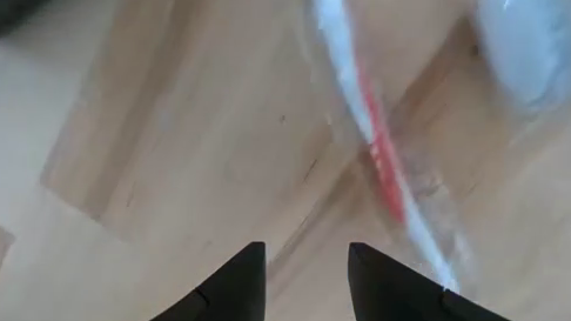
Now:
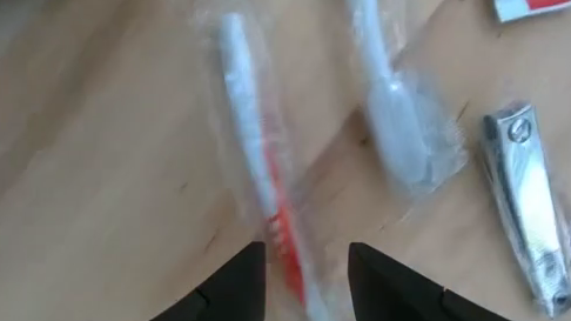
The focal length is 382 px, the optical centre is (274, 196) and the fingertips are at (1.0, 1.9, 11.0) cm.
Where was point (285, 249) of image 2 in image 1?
[383, 174]
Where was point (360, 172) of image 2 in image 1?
[470, 85]
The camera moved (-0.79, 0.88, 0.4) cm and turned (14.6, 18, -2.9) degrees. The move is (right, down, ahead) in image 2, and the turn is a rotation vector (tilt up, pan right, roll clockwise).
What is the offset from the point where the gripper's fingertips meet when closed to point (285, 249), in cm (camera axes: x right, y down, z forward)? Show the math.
In image 1: (383, 174)
Lens distortion: small
Corrected for the turn = (383, 174) rotated by (-14.6, -18, 2.9) degrees = (259, 275)
Shift in x = 259 - 285 = -26 px
Pixels from centre = 259 - 274 = -15 px
Depth = (focal length × move right - pixels from centre × move ahead) / shift = (382 × (-0.79) - (-15) × 0.4) / (-26) = (-301.78 - (-6)) / (-26) = -295.78 / (-26) = 11.4 cm
Right of the camera = (x - centre x) × depth / focal length = (285 - 274) × 11.4 / 382 = 0.3 cm
Down from the camera = (y - centre y) × depth / focal length = (249 - 196) × 11.4 / 382 = 1.6 cm
Offset = (right, down, depth) - fingertips = (0.3, 1.6, 11.4) - (1.0, 1.9, 11.0) = (-0.7, -0.3, 0.4) cm
Between the fingers? maybe
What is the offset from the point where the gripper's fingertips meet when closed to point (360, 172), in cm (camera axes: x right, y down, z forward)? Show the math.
In image 1: (470, 85)
Lens distortion: small
Corrected for the turn = (470, 85) rotated by (-14.6, -18, 2.9) degrees = (333, 198)
Shift in x = 333 - 360 = -27 px
Pixels from centre = 333 - 274 = 59 px
Depth = (focal length × move right - pixels from centre × move ahead) / shift = (382 × (-0.79) - 59 × 0.4) / (-27) = (-301.78 - 23.6) / (-27) = -325.38 / (-27) = 12.1 cm
Right of the camera = (x - centre x) × depth / focal length = (360 - 274) × 12.1 / 382 = 2.7 cm
Down from the camera = (y - centre y) × depth / focal length = (172 - 196) × 12.1 / 382 = -0.8 cm
Offset = (right, down, depth) - fingertips = (2.7, -0.8, 12.1) - (1.0, 1.9, 11.0) = (1.7, -2.7, 1.1) cm
Between the fingers? no
